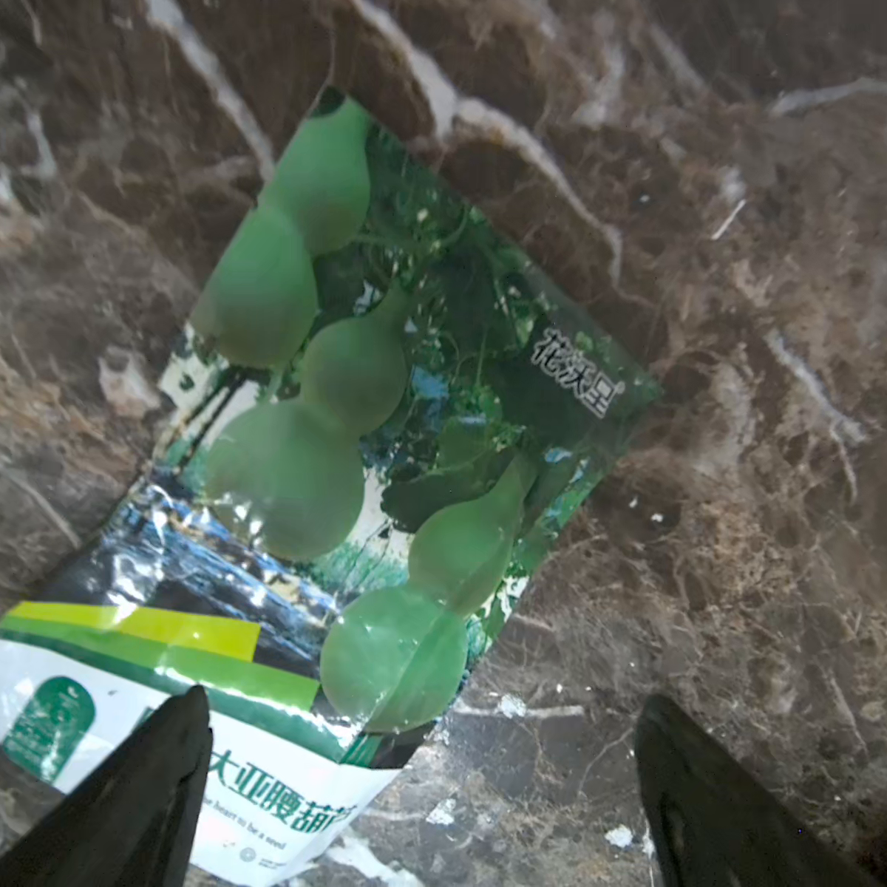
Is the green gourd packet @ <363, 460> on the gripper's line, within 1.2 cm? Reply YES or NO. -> NO
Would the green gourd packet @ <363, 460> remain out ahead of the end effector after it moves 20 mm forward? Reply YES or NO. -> YES
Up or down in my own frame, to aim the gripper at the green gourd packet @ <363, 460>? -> up
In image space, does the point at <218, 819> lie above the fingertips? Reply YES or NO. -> NO
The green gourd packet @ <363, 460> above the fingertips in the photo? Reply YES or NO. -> YES
